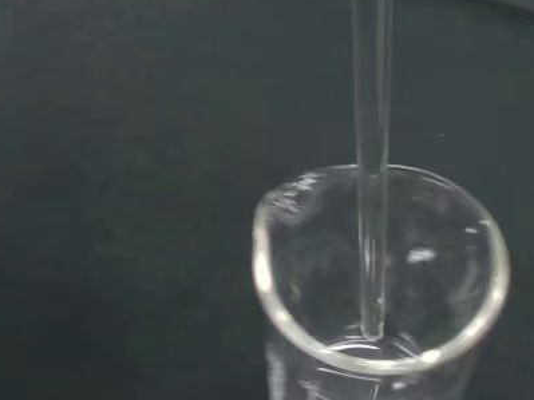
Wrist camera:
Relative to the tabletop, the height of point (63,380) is 0 mm.
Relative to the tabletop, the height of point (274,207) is 96 mm.
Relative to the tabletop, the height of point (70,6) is 0 mm.
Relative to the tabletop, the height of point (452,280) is 73 mm.
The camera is 278 mm above the tabletop.
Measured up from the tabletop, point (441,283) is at 68 mm.
